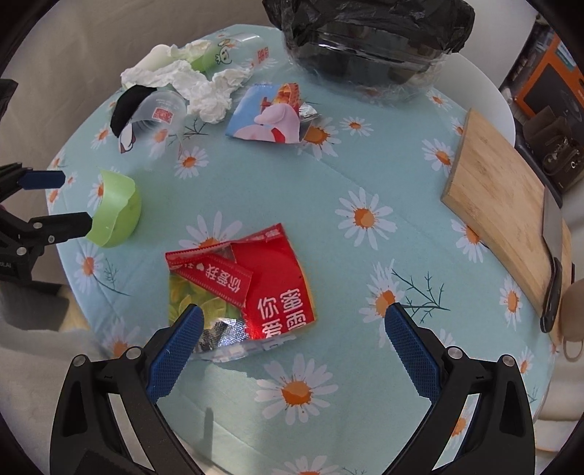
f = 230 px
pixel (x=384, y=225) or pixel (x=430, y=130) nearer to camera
It's pixel (x=384, y=225).
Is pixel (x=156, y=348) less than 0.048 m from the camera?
No
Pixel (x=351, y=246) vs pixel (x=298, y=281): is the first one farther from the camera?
Yes
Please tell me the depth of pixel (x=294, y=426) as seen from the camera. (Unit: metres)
I'd say 0.132 m.
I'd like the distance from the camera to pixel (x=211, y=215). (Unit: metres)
I'd estimate 0.186 m.
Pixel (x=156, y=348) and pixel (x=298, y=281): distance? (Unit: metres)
Straight line: 0.100 m.
